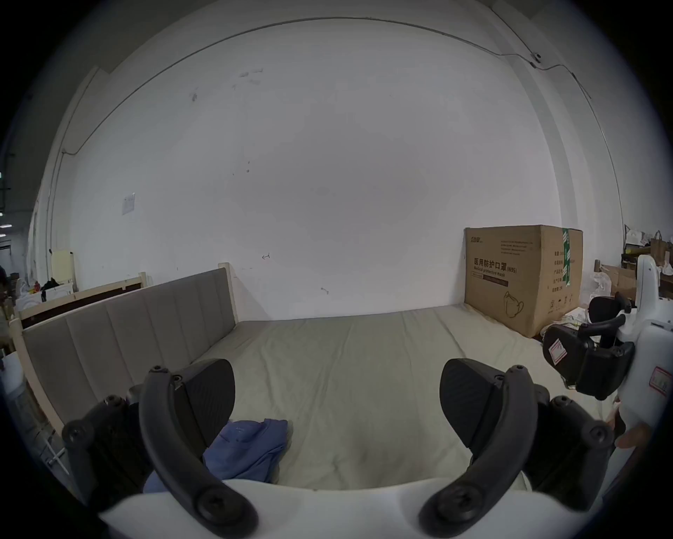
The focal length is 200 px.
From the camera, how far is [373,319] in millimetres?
1070

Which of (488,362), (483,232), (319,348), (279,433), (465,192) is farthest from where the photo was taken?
(465,192)

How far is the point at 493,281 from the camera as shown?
34.39 inches

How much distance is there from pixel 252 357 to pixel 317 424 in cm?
45.1

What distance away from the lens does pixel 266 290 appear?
1.148 m

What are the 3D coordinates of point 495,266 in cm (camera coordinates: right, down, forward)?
(84.7, -2.2, 85.0)

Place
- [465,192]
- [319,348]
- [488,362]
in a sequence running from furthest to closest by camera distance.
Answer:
[465,192] → [319,348] → [488,362]

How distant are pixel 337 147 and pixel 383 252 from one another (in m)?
0.674

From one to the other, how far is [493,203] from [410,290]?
0.873 metres

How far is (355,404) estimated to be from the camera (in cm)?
46.3

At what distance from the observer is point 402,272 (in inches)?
44.98

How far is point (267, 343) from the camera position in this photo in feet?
2.811

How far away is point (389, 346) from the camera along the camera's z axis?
0.761 m

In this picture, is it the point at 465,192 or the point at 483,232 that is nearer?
the point at 483,232

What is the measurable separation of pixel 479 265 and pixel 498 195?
58.1 centimetres

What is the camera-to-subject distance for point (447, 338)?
29.52 inches

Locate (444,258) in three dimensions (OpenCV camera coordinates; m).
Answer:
(0.678, -0.074, 1.133)

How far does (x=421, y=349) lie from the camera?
2.319 ft

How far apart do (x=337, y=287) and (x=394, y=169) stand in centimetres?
77.8

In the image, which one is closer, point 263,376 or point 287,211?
point 263,376

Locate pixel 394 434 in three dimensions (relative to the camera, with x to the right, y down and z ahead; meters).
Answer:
(0.132, 0.377, 0.343)

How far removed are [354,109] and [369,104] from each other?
0.113 m
